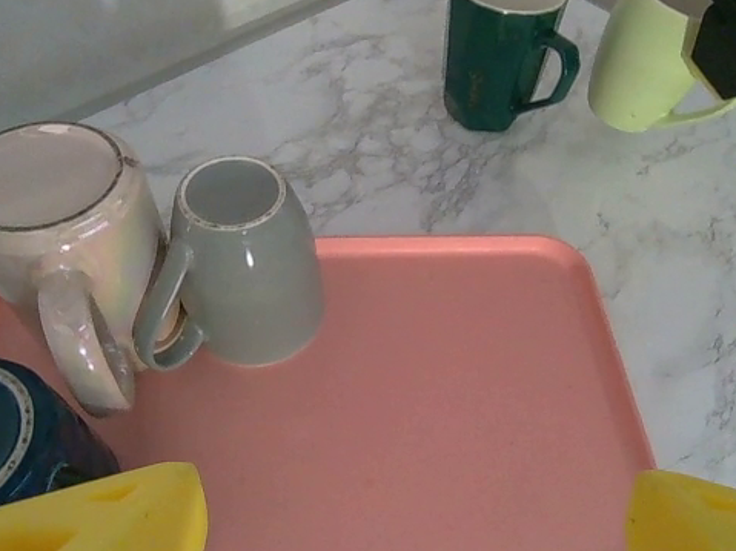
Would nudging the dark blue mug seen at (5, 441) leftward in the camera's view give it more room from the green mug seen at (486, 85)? yes
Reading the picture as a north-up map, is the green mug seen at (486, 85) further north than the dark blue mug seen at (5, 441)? yes
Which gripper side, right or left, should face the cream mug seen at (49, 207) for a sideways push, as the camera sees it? left
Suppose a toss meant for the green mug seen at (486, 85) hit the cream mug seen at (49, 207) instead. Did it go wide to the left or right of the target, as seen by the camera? left
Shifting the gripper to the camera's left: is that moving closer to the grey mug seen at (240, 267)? yes
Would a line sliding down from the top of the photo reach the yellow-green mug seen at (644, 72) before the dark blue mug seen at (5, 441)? yes
